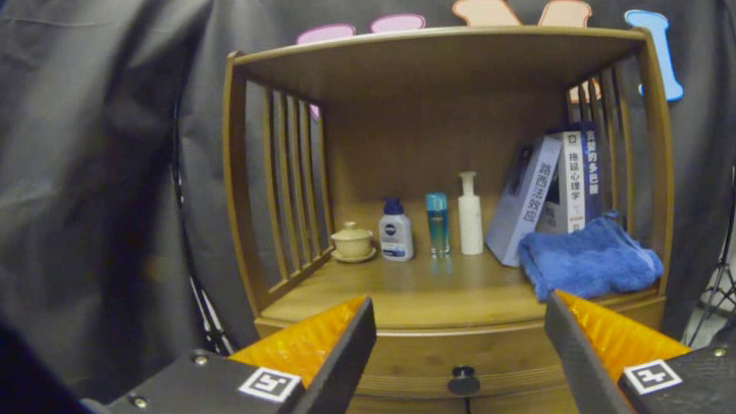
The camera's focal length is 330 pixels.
(1) What's the camera depth reading for the saucer at (342, 259)? (in m)
Solution: approximately 0.653 metres
(2) Roughly how far is pixel (440, 238) from the crumpled blue towel at (588, 259) in the actual scene? (in m)
Solution: approximately 0.327 metres
(3) The wide wooden drawer at (454, 363) nearer to the lens than the tall white pump bottle at (470, 214)? Reply YES or NO.
Solution: YES
(4) What depth does the camera see pixel (682, 327) at? (in m)
Solution: approximately 0.697 metres
(5) Which one is farther, camera-wise: the crumpled blue towel at (588, 259) or the countertop at (423, 292)?
Solution: the countertop
